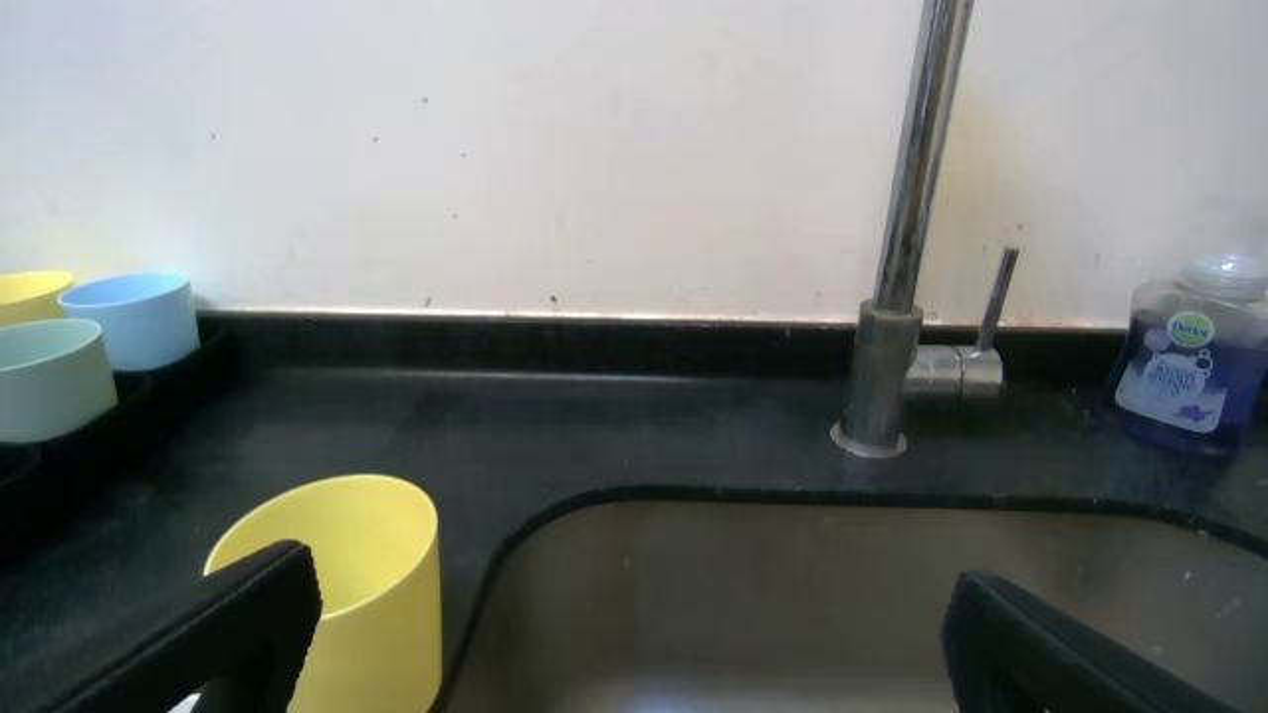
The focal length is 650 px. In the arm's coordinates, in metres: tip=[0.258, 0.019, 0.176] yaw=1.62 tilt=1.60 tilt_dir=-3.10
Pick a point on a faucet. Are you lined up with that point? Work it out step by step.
Faucet: pixel (910, 236)
Where the gripper would land if lowered straight down: below the picture
Offset right in the picture ≈ 0.153 m
Offset up in the picture ≈ 0.296 m
Picture right, in the arm's axes = (cos(yaw), sin(yaw)) = (cos(1.62), sin(1.62)) = (-0.049, 0.999)
Picture up, in the arm's axes = (-sin(yaw), cos(yaw)) = (-0.999, -0.049)
Move = offset right · picture right + offset up · picture up = 0.153 · (-0.049, 0.999) + 0.296 · (-0.999, -0.049) = (-0.303, 0.138) m
Target = tip + move = (0.258, 0.019) + (-0.303, 0.138) = (-0.045, 0.157) m
Length of the move = √((-0.303)² + 0.138²) = 0.333 m
Lined up (within 0.02 m)? 0.333 ≥ 0.02, so no
